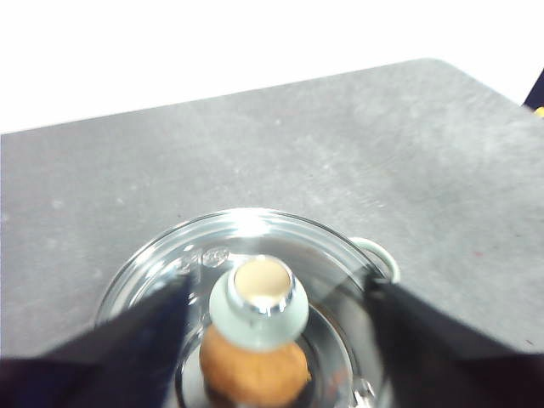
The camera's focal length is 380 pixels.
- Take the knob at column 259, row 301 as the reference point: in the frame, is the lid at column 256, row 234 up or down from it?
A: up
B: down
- A: up
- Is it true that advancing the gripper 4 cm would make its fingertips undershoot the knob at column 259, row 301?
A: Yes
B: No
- A: Yes
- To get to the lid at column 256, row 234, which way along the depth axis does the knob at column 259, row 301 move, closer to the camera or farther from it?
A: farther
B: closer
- A: farther
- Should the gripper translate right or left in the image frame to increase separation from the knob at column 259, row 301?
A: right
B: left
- A: right
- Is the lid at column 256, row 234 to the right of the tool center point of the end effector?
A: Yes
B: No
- B: No
